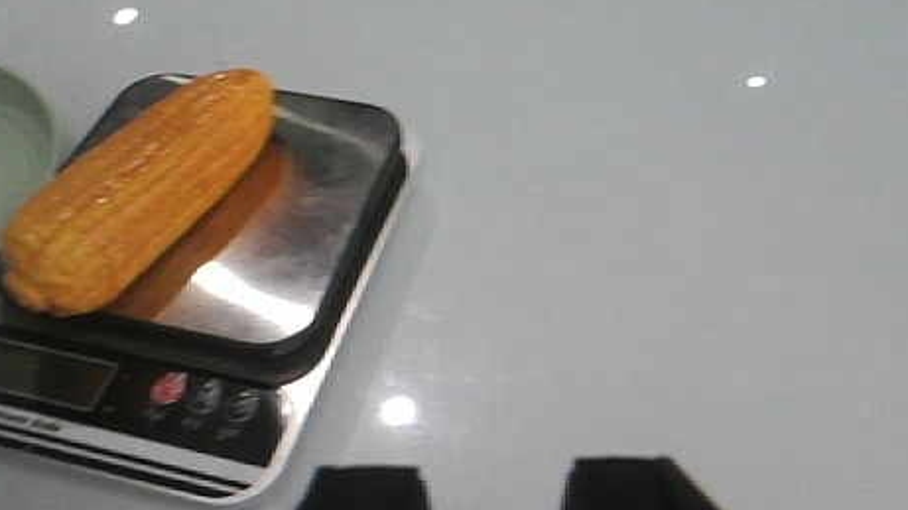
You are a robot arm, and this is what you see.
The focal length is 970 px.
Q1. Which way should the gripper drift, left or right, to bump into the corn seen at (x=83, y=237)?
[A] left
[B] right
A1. [A]

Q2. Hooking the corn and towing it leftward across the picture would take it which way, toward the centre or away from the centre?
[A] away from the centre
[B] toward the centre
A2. [A]

